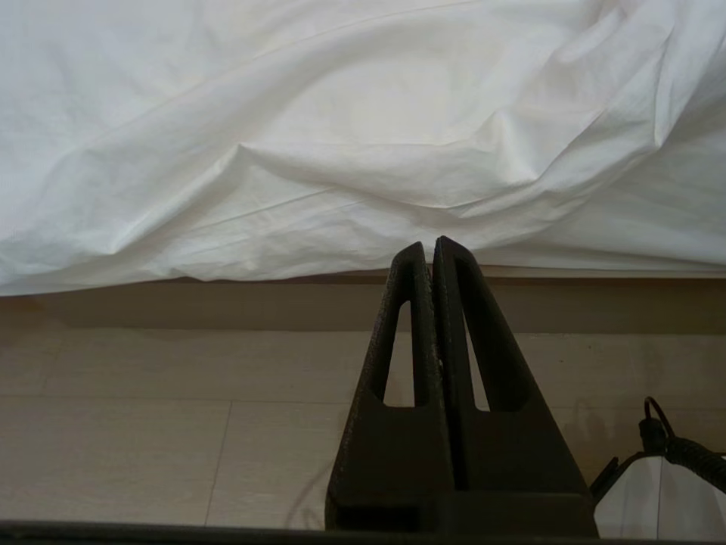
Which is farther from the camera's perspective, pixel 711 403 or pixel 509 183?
pixel 711 403

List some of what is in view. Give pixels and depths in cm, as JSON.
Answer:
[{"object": "floor", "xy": [128, 423], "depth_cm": 83.3}]

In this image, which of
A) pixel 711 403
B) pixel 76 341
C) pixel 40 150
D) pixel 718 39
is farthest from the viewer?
pixel 76 341

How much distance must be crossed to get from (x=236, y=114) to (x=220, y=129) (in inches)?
0.61

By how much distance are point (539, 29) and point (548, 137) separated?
0.254 feet

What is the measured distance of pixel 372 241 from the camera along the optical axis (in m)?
0.339

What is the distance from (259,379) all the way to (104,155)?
57.0 cm

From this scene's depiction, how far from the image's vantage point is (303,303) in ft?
3.003

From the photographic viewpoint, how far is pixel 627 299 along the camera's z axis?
86.7 cm

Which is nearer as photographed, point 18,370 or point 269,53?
point 269,53

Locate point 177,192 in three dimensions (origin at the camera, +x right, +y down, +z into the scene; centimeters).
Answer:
(-13.4, -5.8, 36.2)

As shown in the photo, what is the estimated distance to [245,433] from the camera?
804 mm

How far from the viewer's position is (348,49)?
1.107ft

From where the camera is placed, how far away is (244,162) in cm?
35.3

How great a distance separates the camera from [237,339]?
0.902 m

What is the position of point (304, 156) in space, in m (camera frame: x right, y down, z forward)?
(-0.039, -0.077, 0.331)

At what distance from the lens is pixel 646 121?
0.293m

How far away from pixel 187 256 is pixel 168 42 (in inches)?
6.33
